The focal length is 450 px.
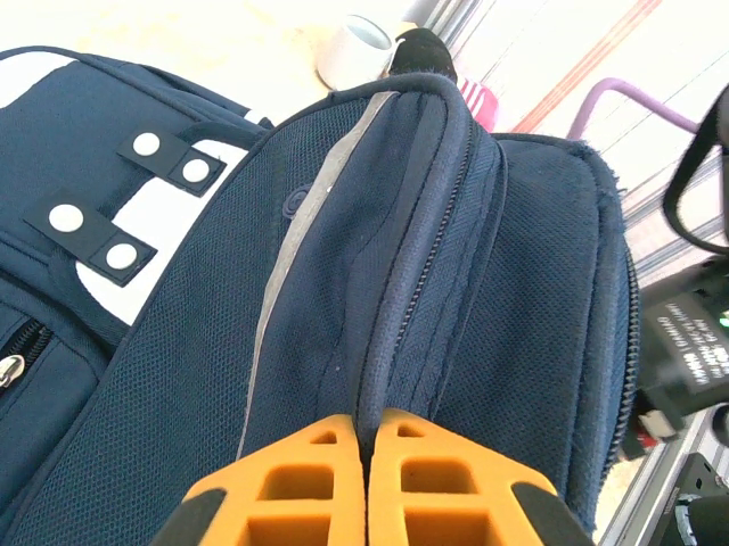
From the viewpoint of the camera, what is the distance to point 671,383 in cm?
17.1

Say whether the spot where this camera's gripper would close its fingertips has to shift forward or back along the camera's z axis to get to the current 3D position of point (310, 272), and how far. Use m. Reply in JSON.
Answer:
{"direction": "forward", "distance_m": 0.030}

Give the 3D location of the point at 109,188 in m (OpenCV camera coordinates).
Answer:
(-0.144, -0.049, 0.254)

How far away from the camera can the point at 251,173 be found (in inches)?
6.45

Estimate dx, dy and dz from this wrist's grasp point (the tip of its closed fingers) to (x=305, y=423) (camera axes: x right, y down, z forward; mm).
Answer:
(-16, 3, 19)

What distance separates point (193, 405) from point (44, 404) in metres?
0.108

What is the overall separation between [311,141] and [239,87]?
368mm

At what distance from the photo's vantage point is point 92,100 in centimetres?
26.8

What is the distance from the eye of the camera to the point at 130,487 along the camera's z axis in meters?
0.134

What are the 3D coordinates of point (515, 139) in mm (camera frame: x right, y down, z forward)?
(47, -41, 135)

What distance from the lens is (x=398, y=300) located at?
0.282 feet

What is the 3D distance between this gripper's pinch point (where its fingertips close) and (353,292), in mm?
34

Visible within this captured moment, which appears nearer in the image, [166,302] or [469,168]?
[469,168]

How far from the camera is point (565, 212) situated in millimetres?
109

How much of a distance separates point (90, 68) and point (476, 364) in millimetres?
298

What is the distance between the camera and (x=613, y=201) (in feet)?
0.358

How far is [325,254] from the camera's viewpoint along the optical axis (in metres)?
0.123

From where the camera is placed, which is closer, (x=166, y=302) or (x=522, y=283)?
(x=522, y=283)

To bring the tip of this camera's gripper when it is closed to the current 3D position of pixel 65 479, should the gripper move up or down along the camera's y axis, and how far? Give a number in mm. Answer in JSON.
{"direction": "down", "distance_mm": 30}

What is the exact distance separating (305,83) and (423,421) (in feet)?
1.696

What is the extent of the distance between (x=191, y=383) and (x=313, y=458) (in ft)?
0.279

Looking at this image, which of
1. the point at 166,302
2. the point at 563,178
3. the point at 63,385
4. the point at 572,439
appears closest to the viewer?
the point at 572,439

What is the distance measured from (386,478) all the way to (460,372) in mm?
43

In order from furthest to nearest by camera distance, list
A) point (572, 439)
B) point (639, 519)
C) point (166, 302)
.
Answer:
point (639, 519)
point (166, 302)
point (572, 439)

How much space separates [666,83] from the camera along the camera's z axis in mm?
609

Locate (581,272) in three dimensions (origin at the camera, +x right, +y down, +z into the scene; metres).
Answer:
(0.049, 0.000, 0.099)
